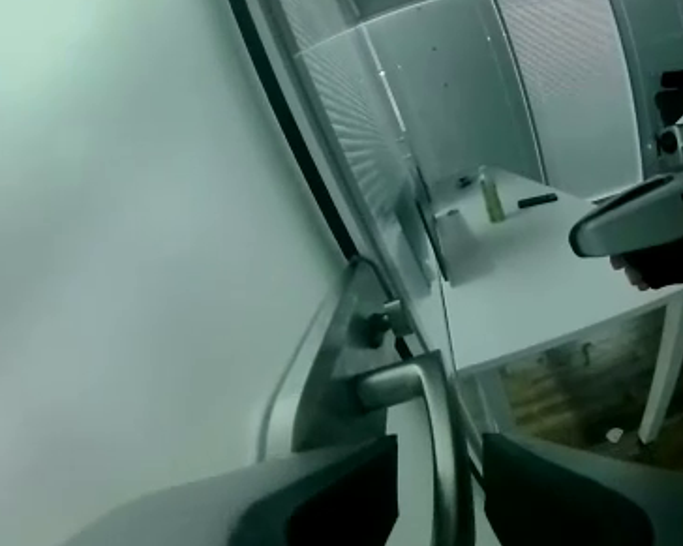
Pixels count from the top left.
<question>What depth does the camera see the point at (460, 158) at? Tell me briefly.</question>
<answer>2.32 metres, roughly.</answer>
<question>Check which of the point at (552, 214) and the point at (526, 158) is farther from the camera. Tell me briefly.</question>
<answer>Farther: the point at (526, 158)</answer>
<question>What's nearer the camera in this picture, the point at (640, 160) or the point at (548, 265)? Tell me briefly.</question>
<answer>The point at (548, 265) is closer.</answer>
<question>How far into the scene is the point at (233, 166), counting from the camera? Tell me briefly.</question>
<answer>About 0.17 metres from the camera.</answer>
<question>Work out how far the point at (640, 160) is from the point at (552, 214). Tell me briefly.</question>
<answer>About 2.54 metres, straight-line.</answer>
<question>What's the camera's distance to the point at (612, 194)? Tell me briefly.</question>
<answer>Around 1.93 metres.</answer>
